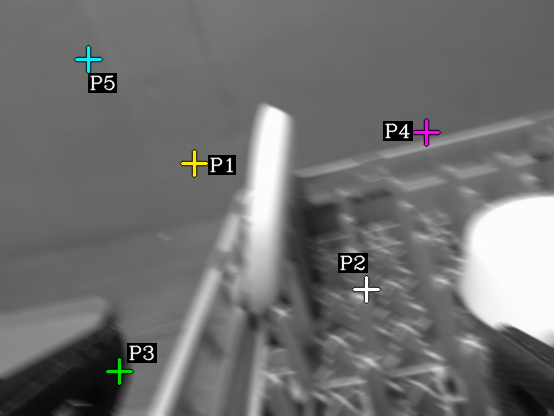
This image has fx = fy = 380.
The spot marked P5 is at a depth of 22.6 inches.
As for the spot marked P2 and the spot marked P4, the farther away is the spot marked P4.
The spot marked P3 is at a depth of 3.8 inches.
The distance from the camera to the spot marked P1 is 25.1 inches.
